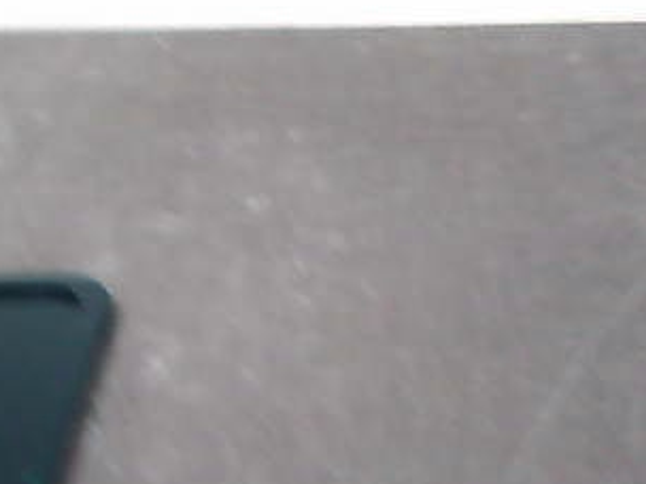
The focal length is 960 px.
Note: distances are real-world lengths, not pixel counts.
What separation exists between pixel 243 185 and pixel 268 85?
0.458ft

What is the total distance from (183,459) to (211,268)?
12.2 centimetres

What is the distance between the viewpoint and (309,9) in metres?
0.691

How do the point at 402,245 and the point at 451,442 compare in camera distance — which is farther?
the point at 402,245

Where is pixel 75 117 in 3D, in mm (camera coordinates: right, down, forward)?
(-147, -74, 563)

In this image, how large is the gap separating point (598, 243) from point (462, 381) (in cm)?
12.2

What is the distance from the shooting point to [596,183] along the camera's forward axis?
0.490 meters

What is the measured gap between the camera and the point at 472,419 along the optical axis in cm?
33.2

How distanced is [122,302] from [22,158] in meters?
0.165

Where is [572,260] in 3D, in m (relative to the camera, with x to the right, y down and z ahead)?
(0.105, 0.008, 0.425)

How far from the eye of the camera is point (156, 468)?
1.000 feet

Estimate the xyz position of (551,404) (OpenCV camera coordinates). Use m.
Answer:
(0.078, 0.056, 0.340)

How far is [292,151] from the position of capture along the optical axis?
522 millimetres

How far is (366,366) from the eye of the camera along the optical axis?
356 mm

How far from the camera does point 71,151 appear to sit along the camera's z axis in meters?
0.520

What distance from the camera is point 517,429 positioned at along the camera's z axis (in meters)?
0.328

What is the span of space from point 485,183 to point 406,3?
242 millimetres

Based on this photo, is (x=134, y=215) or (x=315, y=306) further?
(x=134, y=215)

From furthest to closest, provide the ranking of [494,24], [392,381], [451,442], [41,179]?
[494,24] → [41,179] → [392,381] → [451,442]

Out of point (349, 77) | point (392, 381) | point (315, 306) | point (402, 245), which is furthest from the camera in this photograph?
point (349, 77)

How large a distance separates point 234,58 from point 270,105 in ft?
0.290

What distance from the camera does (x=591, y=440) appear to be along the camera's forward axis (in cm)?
32.4

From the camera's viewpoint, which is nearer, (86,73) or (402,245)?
(402,245)
